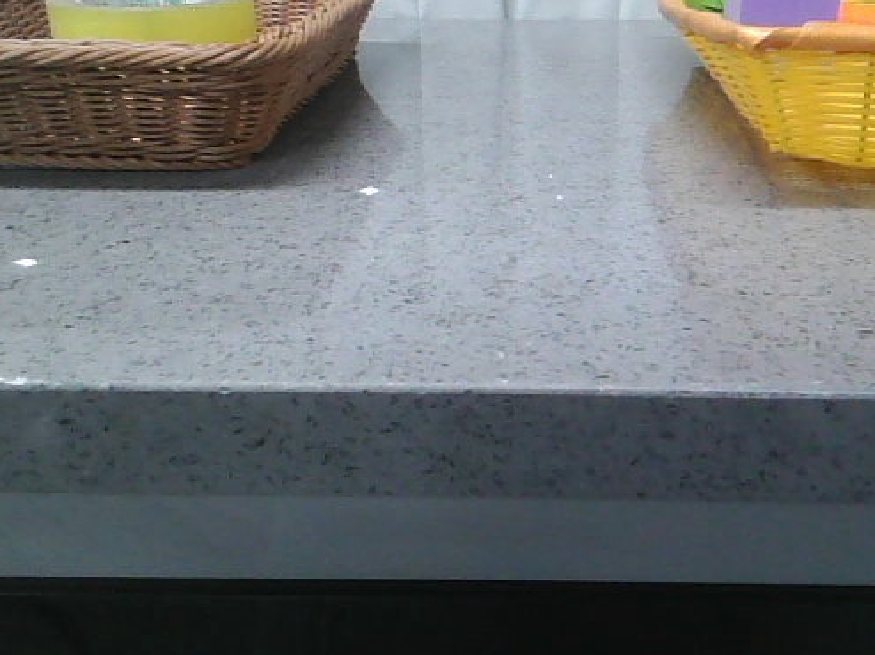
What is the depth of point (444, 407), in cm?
25.3
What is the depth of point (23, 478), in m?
0.266
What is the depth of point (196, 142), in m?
0.403
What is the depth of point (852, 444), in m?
0.255
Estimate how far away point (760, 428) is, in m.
0.253
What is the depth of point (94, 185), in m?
0.417
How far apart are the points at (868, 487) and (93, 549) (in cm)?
25.5
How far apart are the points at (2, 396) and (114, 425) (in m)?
0.032
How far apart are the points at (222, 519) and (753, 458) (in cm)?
17.5
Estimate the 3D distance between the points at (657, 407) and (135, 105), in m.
0.272
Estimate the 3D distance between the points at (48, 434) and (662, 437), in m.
0.181
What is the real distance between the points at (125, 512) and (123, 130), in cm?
18.5
